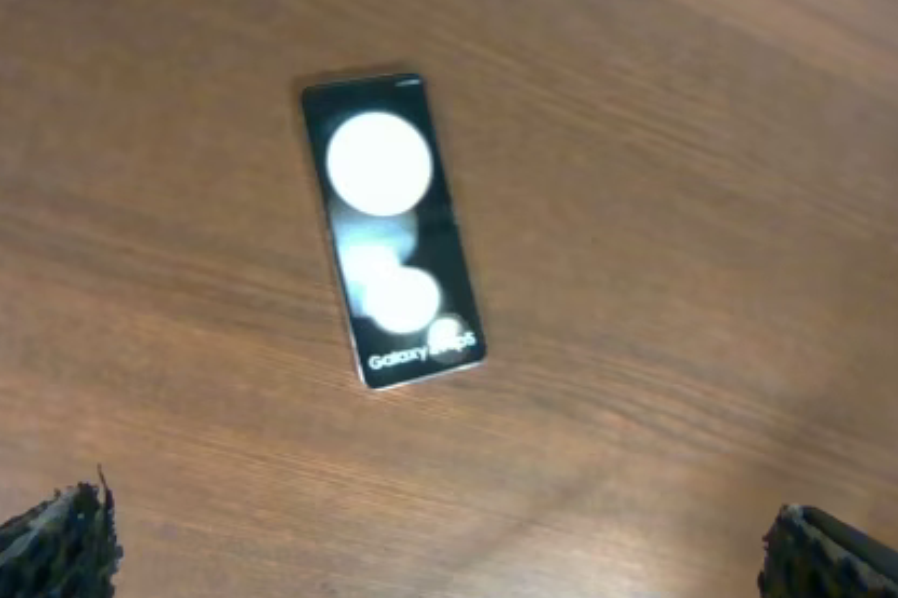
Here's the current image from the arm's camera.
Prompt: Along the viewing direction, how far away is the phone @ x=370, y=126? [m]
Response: 0.386

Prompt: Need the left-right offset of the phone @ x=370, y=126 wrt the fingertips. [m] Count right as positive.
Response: -0.047

